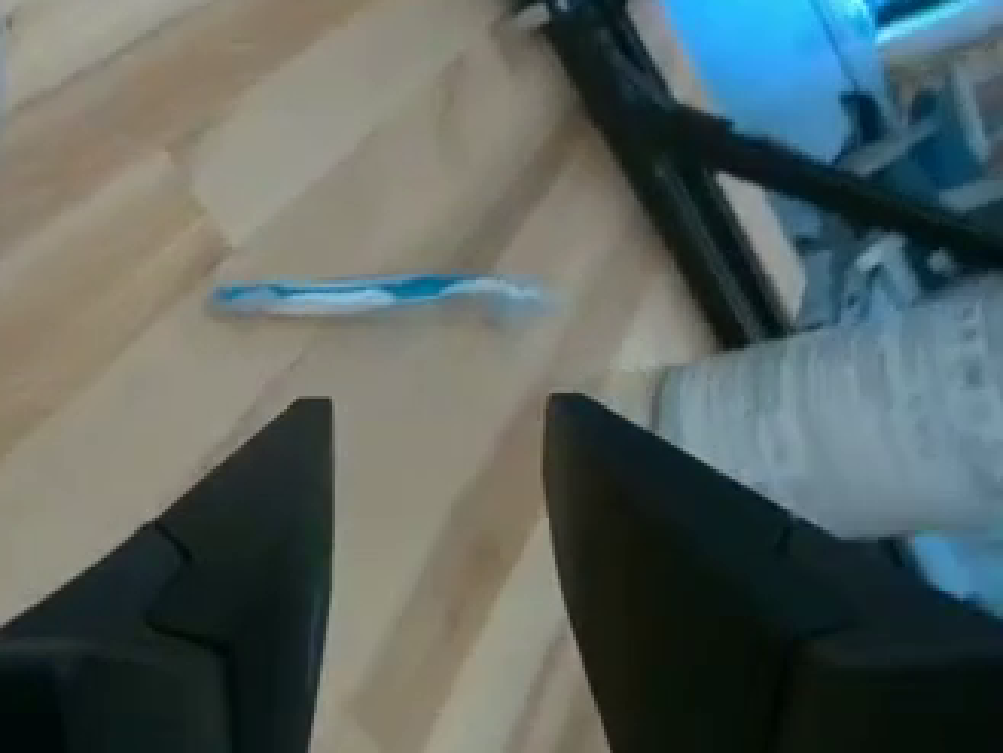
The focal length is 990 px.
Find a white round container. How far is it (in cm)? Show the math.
Position in the image: (919, 413)
Edges: (882, 317), (916, 531)
Apparent size = √((916 − 882)² + (531 − 317)²) = 217 px
Physical size ≈ 9.8 cm
Distance = focal length × physical size ÷ apparent size = 990 × 9.8 ÷ 217 = 44.7 cm
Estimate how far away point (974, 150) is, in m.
2.099
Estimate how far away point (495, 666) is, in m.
0.382
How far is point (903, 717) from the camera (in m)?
0.048
